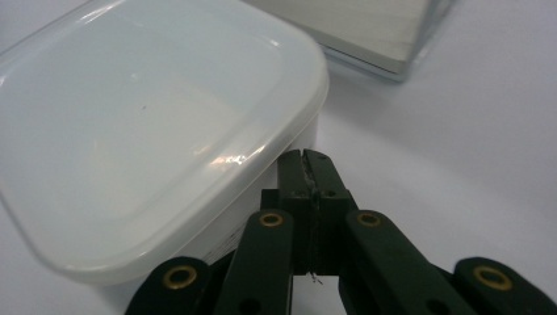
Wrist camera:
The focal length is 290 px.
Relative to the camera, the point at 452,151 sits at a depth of 152 mm.
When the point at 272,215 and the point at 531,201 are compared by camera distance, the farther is the point at 531,201.
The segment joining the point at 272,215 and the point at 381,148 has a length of 105 mm.
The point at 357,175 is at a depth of 152 mm.
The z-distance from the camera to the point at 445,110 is 165 mm.
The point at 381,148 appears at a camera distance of 158 mm.
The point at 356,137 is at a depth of 164 mm.
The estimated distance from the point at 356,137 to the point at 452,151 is 51 mm.
